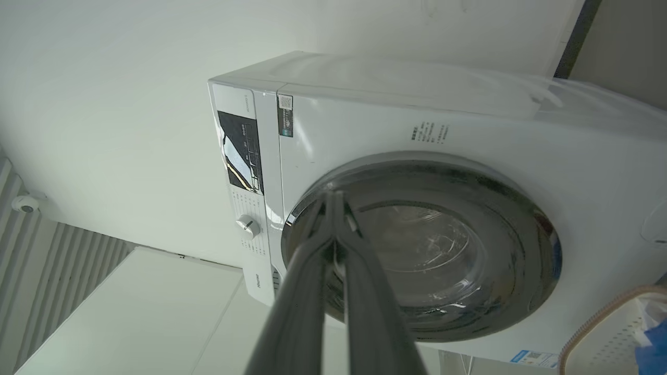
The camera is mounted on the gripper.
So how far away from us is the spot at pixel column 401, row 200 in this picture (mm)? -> About 400 mm
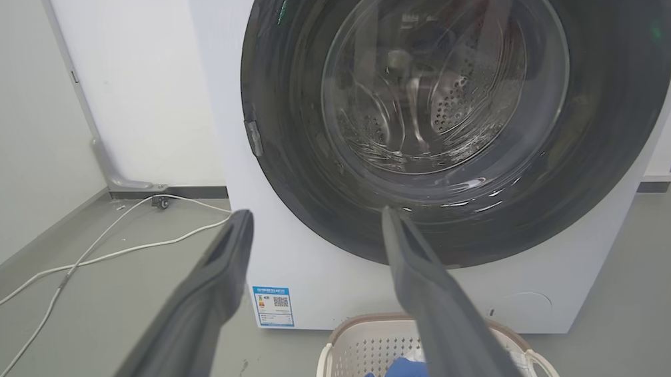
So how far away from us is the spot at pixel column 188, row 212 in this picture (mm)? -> About 1136 mm
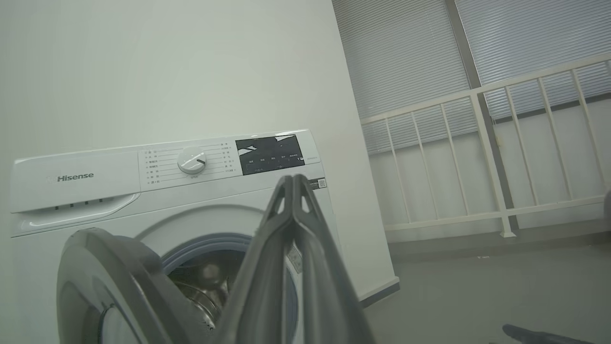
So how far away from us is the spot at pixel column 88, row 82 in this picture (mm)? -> About 905 mm
